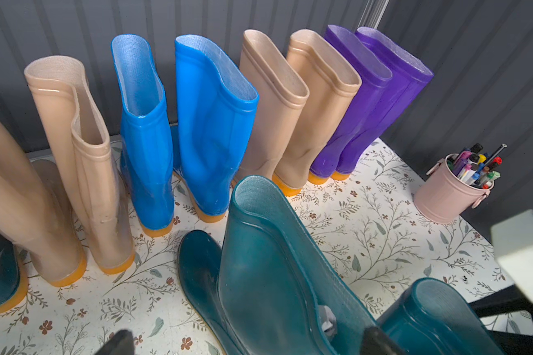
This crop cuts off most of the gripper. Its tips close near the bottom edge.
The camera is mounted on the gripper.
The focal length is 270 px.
Prompt: Would you say the beige boot near (75, 129) is less than 55 centimeters from the gripper's fingertips?
(A) Yes
(B) No
Response: A

